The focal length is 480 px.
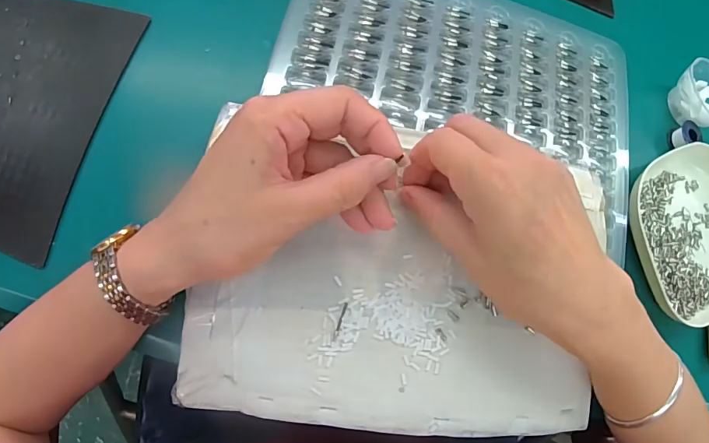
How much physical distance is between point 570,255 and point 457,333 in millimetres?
86

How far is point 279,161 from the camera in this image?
8.68 inches

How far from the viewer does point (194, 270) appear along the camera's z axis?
8.52 inches

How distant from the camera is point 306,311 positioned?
262 mm

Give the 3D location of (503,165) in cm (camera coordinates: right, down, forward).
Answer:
(6.7, -2.5, 20.9)

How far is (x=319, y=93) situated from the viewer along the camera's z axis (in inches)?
8.58

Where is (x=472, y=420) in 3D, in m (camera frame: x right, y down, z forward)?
(0.069, 0.117, 0.260)

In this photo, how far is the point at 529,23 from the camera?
336 millimetres

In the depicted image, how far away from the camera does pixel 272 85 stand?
300mm

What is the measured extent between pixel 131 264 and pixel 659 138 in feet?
1.449

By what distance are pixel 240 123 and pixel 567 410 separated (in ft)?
0.845

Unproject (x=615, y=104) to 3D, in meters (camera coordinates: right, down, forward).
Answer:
(0.206, -0.094, 0.331)

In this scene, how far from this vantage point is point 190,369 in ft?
0.823

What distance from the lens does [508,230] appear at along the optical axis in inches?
8.29

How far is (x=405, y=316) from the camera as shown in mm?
265
